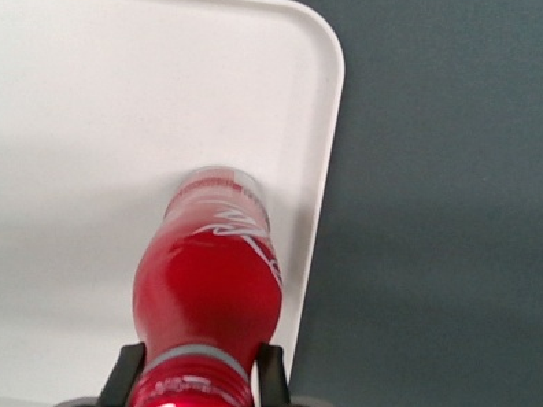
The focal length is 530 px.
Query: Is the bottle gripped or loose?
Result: Gripped
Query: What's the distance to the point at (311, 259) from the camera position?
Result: 30.8 cm
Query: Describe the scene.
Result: A red bottle with white lettering is between two black gripper fingers at the bottom of the view. It is over a white tray with rounded corners, and a plain dark grey surface lies to the right.
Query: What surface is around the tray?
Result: A plain dark grey surface
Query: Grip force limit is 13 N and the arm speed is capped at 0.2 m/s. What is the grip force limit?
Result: 13 N
